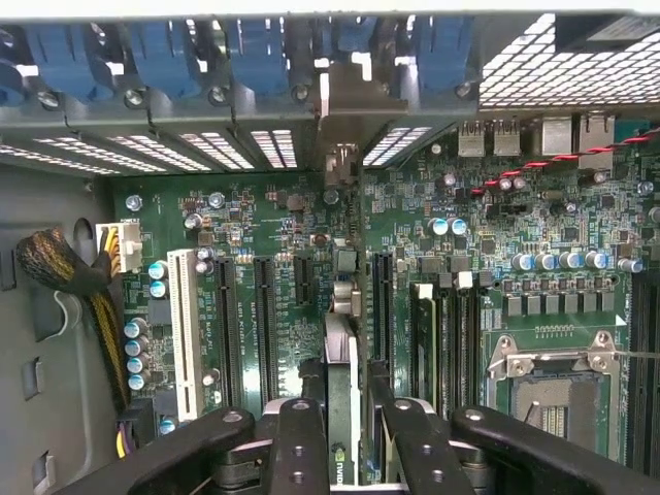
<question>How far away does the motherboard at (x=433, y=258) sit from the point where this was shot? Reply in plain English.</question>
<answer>The camera is 212 millimetres from the motherboard at (x=433, y=258).</answer>
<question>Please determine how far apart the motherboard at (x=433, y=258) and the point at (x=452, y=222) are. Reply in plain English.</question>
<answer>About 21 millimetres apart.</answer>
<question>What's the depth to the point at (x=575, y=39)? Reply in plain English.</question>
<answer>Approximately 79 millimetres.</answer>
